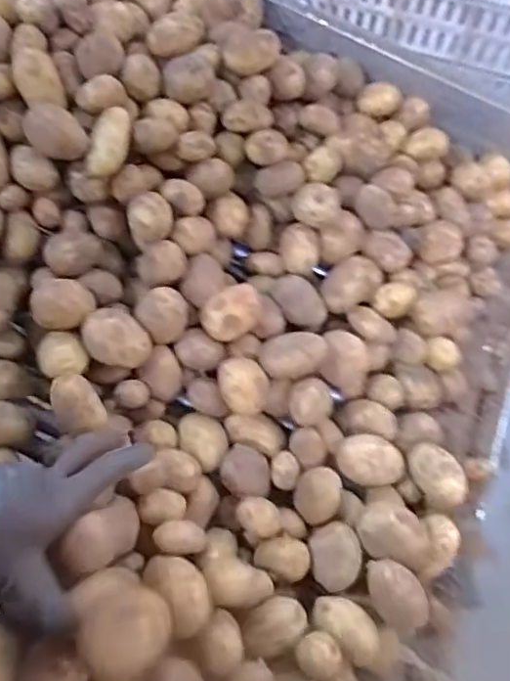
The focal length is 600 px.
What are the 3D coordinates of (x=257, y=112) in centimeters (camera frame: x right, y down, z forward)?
(0.2, -22.8, 58.9)

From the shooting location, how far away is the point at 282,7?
676 mm

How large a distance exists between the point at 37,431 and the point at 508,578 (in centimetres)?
49.8

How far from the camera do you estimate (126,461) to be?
1.455 ft

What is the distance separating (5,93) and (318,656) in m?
0.536

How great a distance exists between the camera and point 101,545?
42.8 centimetres

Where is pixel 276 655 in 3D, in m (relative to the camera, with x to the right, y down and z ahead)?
(0.015, 0.227, 0.448)

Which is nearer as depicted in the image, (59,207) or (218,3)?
(59,207)

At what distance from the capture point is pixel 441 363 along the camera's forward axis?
609 millimetres

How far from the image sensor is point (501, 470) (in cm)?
66.2

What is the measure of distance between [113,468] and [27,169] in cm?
29.3

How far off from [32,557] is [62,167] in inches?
13.38

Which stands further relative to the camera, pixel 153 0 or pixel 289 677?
pixel 153 0

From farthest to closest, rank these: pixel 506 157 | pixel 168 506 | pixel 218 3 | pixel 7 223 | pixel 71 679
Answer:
pixel 506 157 > pixel 218 3 > pixel 7 223 > pixel 168 506 > pixel 71 679

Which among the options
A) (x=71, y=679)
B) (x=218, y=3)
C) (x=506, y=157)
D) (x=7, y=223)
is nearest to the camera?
(x=71, y=679)

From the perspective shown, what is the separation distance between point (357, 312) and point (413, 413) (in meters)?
0.113

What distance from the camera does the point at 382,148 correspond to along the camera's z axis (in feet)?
2.124

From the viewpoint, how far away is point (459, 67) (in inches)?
27.48

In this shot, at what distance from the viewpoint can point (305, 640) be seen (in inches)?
17.51

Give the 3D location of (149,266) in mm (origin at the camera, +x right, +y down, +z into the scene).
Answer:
(-100, -70, 561)

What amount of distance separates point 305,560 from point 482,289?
1.246 feet

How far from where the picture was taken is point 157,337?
1.780 feet

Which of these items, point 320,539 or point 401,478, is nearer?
point 320,539
